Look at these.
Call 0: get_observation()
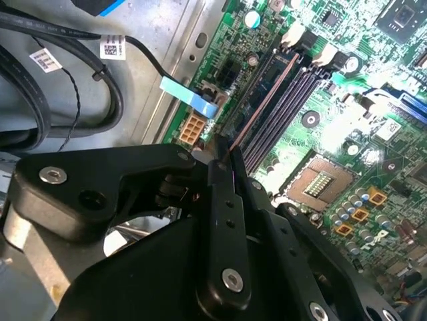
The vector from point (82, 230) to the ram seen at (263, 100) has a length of 12.4 centimetres.
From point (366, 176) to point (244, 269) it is 16.8 centimetres.
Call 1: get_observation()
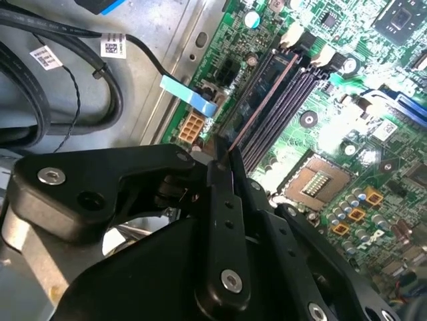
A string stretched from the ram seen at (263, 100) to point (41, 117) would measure 13.6 centimetres.
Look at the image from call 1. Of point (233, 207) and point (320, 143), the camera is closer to point (233, 207).
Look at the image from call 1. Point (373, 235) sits 22.9 centimetres from the camera.
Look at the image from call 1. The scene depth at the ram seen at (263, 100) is 16.1 centimetres.
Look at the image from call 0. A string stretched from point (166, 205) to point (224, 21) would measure 10.6 centimetres.
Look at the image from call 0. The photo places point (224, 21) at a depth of 14.6 centimetres.
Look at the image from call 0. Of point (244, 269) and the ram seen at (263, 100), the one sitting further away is the ram seen at (263, 100).
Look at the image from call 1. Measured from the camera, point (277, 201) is 20.8 centimetres away.
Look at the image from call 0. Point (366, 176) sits 19.6 centimetres from the camera.
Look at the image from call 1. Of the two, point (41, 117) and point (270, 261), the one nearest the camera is point (270, 261).
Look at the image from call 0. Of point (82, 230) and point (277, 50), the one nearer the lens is point (82, 230).
